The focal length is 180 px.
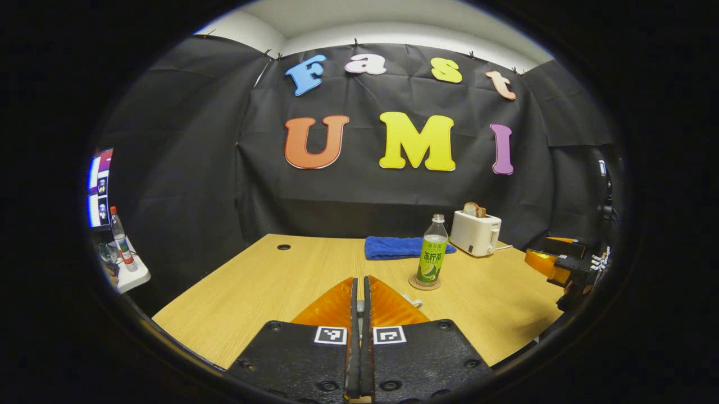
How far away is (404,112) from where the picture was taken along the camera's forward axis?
2.298 feet

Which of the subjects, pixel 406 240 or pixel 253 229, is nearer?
pixel 406 240

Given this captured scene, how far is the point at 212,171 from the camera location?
58.1 centimetres

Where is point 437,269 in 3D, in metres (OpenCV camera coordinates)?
(0.190, 0.174, 0.377)

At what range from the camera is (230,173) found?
0.687m

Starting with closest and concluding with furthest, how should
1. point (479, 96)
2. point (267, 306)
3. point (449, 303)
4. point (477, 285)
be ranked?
1. point (267, 306)
2. point (449, 303)
3. point (477, 285)
4. point (479, 96)

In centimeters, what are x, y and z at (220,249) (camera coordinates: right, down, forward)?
(-62.8, 23.2, 61.6)

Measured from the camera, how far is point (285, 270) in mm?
454

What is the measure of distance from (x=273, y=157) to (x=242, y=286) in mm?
646

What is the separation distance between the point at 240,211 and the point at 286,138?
1.507 feet

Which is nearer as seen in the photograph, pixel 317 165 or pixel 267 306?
pixel 267 306

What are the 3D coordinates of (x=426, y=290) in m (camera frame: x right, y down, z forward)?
(0.169, 0.244, 0.380)

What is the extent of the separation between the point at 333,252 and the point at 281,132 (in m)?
0.680

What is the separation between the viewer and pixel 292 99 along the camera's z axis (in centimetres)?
75.4

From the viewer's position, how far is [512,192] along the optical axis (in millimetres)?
664

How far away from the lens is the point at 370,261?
1.817ft

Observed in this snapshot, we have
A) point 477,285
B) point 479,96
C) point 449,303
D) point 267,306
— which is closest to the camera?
point 267,306

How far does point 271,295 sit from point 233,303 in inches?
3.87

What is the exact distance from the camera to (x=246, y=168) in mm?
742

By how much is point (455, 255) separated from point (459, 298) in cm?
27.3

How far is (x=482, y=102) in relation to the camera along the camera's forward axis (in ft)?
2.066

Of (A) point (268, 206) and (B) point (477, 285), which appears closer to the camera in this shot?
(B) point (477, 285)

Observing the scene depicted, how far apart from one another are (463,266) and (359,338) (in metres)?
0.561
